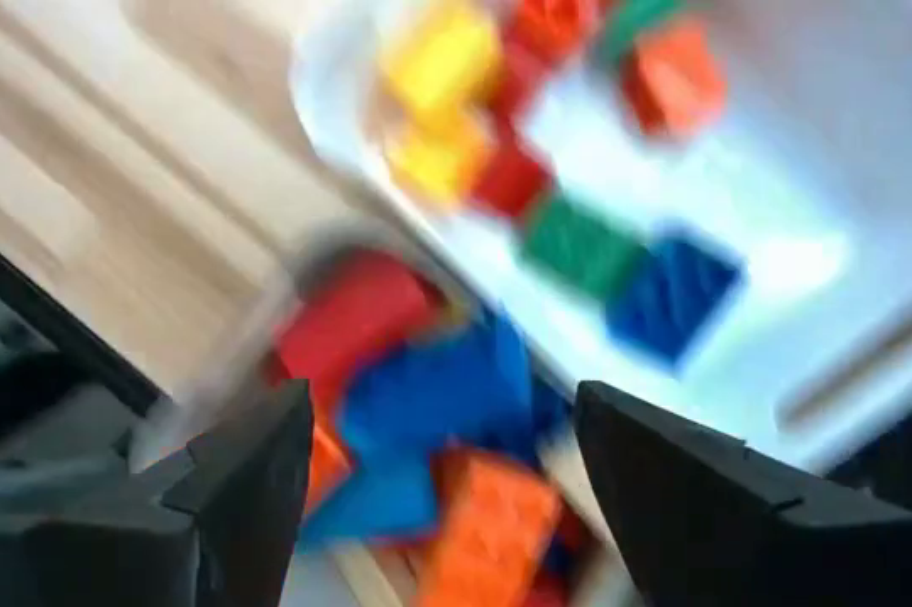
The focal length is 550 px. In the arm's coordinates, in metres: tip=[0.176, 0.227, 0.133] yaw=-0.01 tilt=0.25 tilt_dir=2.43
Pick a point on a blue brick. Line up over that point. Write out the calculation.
Blue brick: pixel (684, 279)
Where the gripper would land: (479, 314)
Gap right in the image ≈ 0.077 m
Gap up in the image ≈ 0.009 m
Image right, in the arm's axes = (cos(yaw), sin(yaw)) = (cos(-0.01), sin(-0.01)) = (1.000, -0.010)
Image up, in the arm's axes = (-sin(yaw), cos(yaw)) = (0.010, 1.000)
Move = gap right × image right + gap up × image up = 0.077 × (1.000, -0.010) + 0.009 × (0.010, 1.000) = (0.077, 0.008) m
Goal = tip + move = (0.176, 0.227) + (0.077, 0.008) = (0.253, 0.235) m
Distance to move = √(0.077² + 0.008²) = 0.077 m
Already lined up (within 0.02 m)? 0.077 ≥ 0.02, so no
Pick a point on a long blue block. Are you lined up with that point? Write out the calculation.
Long blue block: pixel (447, 388)
Where the gripper would land: (479, 314)
Gap right in the image ≈ -0.009 m
Gap up in the image ≈ -0.021 m
Image right, in the arm's axes = (cos(yaw), sin(yaw)) = (cos(-0.01), sin(-0.01)) = (1.000, -0.010)
Image up, in the arm's axes = (-sin(yaw), cos(yaw)) = (0.010, 1.000)
Move = gap right × image right + gap up × image up = -0.009 × (1.000, -0.010) + (-0.021) × (0.010, 1.000) = (-0.009, -0.021) m
Goal = tip + move = (0.176, 0.227) + (-0.009, -0.021) = (0.167, 0.206) m
Distance to move = √((-0.009)² + (-0.021)²) = 0.023 m
Lined up (within 0.02 m)? 0.023 ≥ 0.02, so no
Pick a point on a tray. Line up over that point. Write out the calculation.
Tray: pixel (804, 374)
Where the gripper would land: (479, 314)
Gap right in the image ≈ 0.112 m
Gap up in the image ≈ -0.020 m
Image right, in the arm's axes = (cos(yaw), sin(yaw)) = (cos(-0.01), sin(-0.01)) = (1.000, -0.010)
Image up, in the arm's axes = (-sin(yaw), cos(yaw)) = (0.010, 1.000)
Move = gap right × image right + gap up × image up = 0.112 × (1.000, -0.010) + (-0.020) × (0.010, 1.000) = (0.112, -0.021) m
Goal = tip + move = (0.176, 0.227) + (0.112, -0.021) = (0.288, 0.206) m
Distance to move = √(0.112² + (-0.021)²) = 0.114 m
Already lined up (within 0.02 m)? 0.114 ≥ 0.02, so no
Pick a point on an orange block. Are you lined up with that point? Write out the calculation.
Orange block: pixel (672, 76)
Where the gripper would land: (479, 314)
Gap right in the image ≈ 0.064 m
Gap up in the image ≈ 0.083 m
Image right, in the arm's axes = (cos(yaw), sin(yaw)) = (cos(-0.01), sin(-0.01)) = (1.000, -0.010)
Image up, in the arm's axes = (-sin(yaw), cos(yaw)) = (0.010, 1.000)
Move = gap right × image right + gap up × image up = 0.064 × (1.000, -0.010) + 0.083 × (0.010, 1.000) = (0.065, 0.082) m
Goal = tip + move = (0.176, 0.227) + (0.065, 0.082) = (0.241, 0.309) m
Distance to move = √(0.065² + 0.082²) = 0.105 m
Lined up (within 0.02 m)? 0.105 ≥ 0.02, so no
